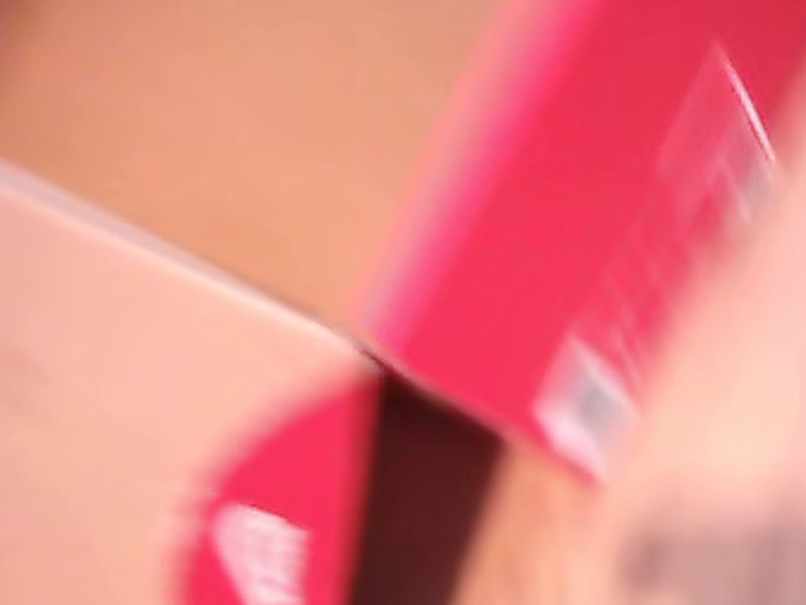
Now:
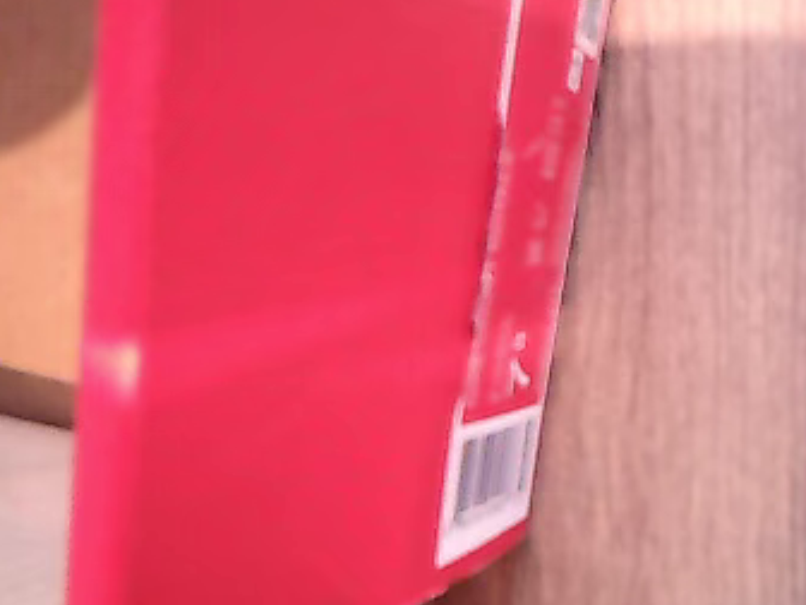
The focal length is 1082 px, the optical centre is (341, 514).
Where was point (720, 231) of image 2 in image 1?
[779, 323]
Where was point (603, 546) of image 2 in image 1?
[642, 499]
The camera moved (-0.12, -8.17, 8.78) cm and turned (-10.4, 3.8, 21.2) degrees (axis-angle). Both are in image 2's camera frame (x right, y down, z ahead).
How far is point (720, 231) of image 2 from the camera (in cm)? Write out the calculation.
In image 1: (779, 323)
Lens distortion: small
Corrected for the turn = (779, 323) rotated by (10.4, -3.8, -21.2) degrees = (585, -19)
Disparity in y = -19 − 231 = -250 px
Pixels from centre = -19 − 514 = -533 px
Depth = (focal length × move down − pixels from centre × move ahead) ÷ disparity = (1082 × (-8.17) − (-533) × 8.78) ÷ (-250) = (-8839.94 − (-4679.74)) ÷ (-250) = -4160.2 ÷ (-250) = 16.6 cm
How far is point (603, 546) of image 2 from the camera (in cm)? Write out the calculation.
In image 1: (642, 499)
Lens distortion: small
Corrected for the turn = (642, 499) rotated by (10.4, -3.8, -21.2) degrees = (512, 209)
Disparity in y = 209 − 546 = -337 px
Pixels from centre = 209 − 514 = -305 px
Depth = (focal length × move down − pixels from centre × move ahead) ÷ disparity = (1082 × (-8.17) − (-305) × 8.78) ÷ (-337) = (-8839.94 − (-2677.9)) ÷ (-337) = -6162.04 ÷ (-337) = 18.3 cm
